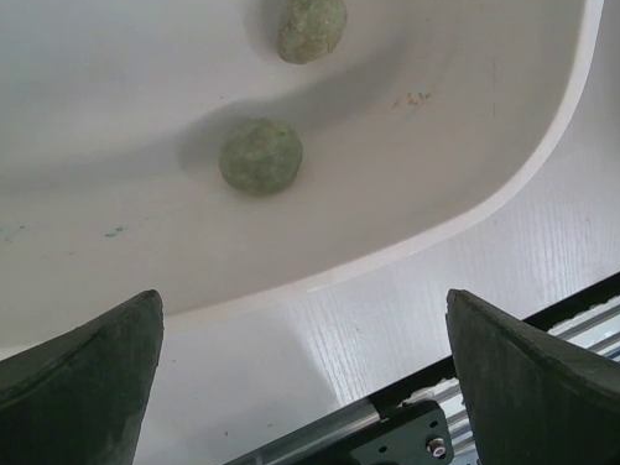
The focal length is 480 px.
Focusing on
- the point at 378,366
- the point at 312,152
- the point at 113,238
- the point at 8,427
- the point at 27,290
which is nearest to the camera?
the point at 8,427

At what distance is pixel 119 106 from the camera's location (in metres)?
0.20

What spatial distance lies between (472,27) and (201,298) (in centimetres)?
15.6

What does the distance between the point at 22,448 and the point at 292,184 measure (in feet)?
0.51

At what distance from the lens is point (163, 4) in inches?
7.38

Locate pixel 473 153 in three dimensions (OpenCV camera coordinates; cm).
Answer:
(6.5, -3.1, 19.2)

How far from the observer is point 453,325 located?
0.463ft

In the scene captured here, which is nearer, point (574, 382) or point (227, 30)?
point (574, 382)

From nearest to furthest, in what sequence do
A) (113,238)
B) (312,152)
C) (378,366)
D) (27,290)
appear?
(27,290)
(113,238)
(312,152)
(378,366)

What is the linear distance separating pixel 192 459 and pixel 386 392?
133 millimetres

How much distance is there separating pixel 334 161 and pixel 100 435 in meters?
0.16

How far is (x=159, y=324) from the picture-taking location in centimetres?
14.5

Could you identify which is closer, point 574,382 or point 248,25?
point 574,382

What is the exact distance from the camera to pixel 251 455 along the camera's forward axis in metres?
0.31

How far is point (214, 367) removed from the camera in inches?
10.69

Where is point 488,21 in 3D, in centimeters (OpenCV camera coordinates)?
(7.1, -8.4, 19.2)

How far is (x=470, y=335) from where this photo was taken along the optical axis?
0.13 m

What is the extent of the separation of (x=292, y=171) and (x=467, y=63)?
0.09 meters

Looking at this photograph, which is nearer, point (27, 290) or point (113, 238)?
point (27, 290)

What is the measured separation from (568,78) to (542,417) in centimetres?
12.5

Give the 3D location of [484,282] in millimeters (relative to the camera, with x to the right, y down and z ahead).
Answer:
(111, 32, 306)

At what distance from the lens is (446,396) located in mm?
343

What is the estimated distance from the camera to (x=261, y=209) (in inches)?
8.34
